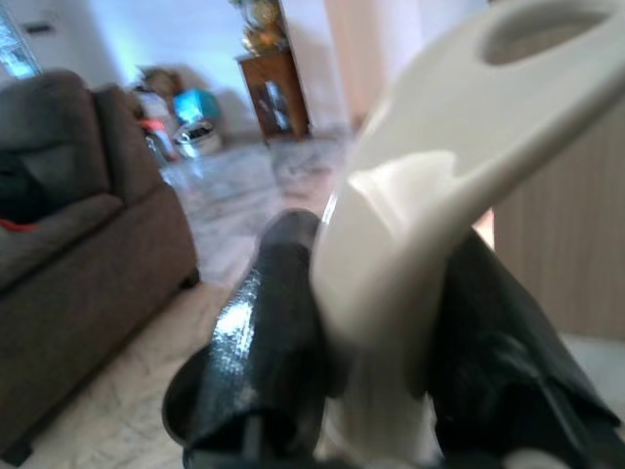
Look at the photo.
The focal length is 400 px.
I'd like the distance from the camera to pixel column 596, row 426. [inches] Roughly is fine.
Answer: 3in
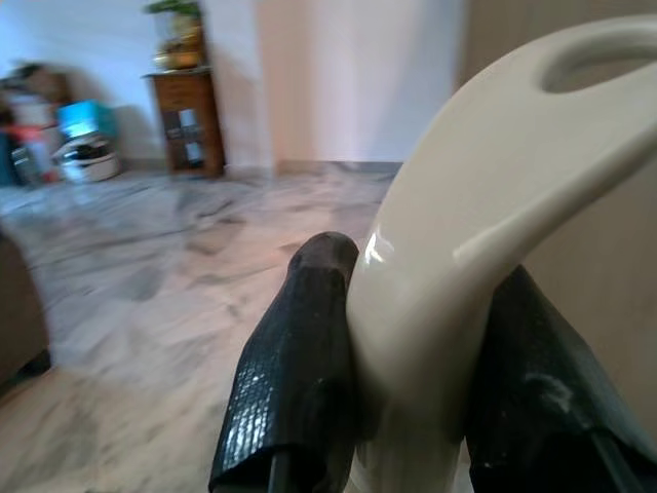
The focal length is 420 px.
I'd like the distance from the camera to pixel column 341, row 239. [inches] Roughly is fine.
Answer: 3in
